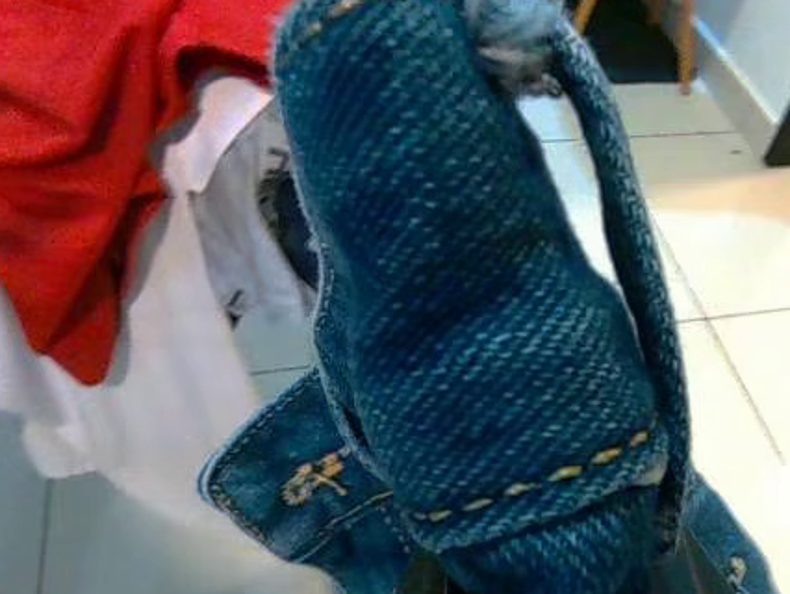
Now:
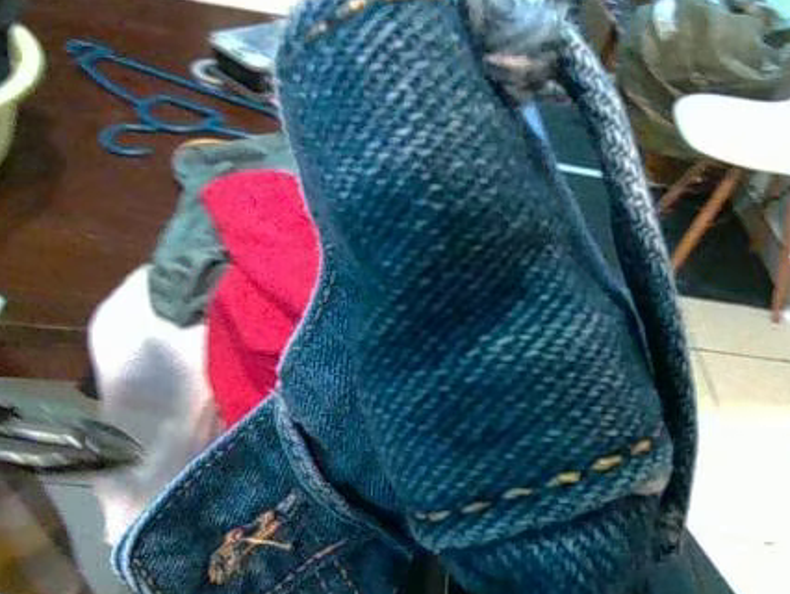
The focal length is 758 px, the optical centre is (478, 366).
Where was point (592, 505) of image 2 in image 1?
on the gripper
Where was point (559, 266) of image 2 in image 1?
on the gripper
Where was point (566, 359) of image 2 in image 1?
moved
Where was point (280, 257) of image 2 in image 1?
[6, 45]
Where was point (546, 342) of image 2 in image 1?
moved
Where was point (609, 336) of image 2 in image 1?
on the gripper
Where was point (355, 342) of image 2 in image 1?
on the gripper
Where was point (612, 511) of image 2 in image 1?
on the gripper
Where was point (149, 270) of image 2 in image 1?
out of view
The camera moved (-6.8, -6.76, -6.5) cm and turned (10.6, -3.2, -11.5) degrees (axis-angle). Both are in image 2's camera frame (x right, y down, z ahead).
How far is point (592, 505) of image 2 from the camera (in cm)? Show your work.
Same point in image 1: it moves with the camera, so can't triangulate
Depth by eye ≈ 6.0 cm
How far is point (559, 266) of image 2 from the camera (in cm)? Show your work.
Same point in image 1: it moves with the camera, so can't triangulate
Depth by eye ≈ 6.2 cm
